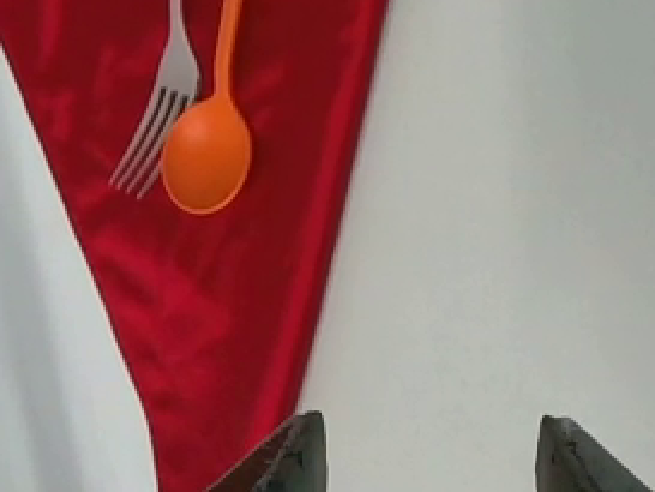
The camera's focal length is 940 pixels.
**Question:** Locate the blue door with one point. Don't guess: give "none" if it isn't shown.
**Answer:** none

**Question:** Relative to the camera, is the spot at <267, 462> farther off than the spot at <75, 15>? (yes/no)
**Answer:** No.

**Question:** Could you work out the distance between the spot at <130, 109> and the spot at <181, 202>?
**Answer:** Approximately 6.3 centimeters.

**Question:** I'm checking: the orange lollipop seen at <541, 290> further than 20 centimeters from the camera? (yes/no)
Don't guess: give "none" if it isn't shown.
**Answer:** none

